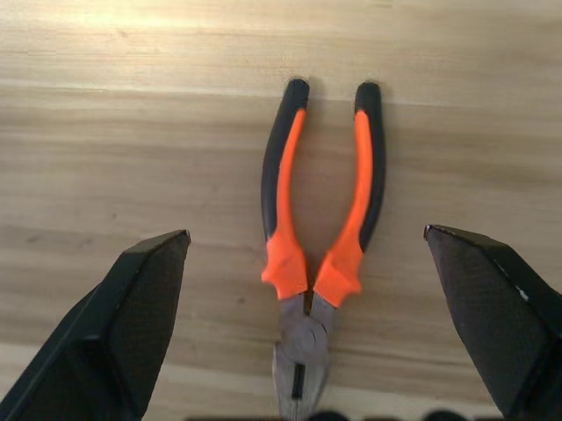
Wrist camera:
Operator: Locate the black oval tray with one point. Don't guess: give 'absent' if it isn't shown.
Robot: absent
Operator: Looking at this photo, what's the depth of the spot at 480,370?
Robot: 0.078 m
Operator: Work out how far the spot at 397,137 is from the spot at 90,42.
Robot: 0.163 m
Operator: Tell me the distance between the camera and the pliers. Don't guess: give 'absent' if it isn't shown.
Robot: 0.143 m
